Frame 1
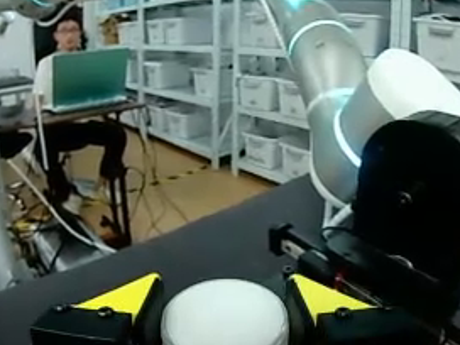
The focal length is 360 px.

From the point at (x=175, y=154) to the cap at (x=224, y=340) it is 292 cm.
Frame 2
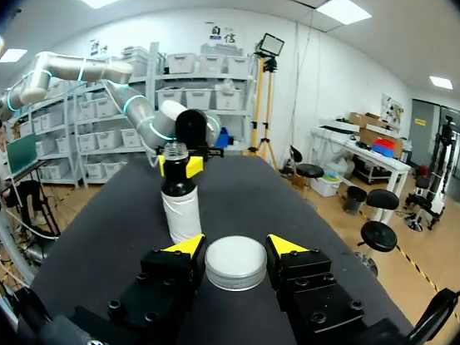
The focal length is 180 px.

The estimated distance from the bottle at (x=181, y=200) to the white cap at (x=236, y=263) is 20 cm.
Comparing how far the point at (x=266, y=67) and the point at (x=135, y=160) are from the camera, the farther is the point at (x=266, y=67).
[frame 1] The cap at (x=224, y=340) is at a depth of 9 cm.
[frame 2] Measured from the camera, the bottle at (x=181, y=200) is 27 cm away.
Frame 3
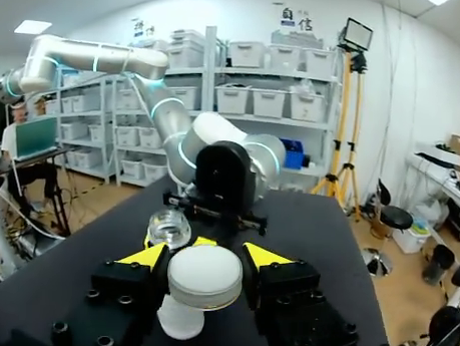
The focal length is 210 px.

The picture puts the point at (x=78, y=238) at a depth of 40 cm.
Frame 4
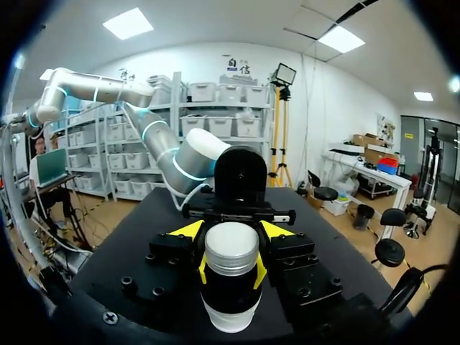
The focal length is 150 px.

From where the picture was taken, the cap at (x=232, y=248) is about 9 cm away.
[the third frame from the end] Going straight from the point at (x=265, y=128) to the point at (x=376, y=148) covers 151 cm.
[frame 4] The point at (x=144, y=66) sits 181 cm from the camera.
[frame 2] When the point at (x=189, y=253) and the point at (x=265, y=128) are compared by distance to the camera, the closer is the point at (x=189, y=253).
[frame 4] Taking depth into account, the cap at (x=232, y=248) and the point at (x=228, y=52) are 261 cm apart.
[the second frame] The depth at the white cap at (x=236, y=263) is 9 cm.
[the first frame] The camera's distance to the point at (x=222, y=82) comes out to 251 cm.
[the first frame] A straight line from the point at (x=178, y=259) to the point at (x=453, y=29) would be 156 cm long.
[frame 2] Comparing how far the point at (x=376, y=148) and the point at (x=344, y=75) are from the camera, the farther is the point at (x=344, y=75).
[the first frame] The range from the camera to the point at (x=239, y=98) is 239 cm.
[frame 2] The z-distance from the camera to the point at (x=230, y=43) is 196 cm.
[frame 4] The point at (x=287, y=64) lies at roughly 198 cm from the camera.
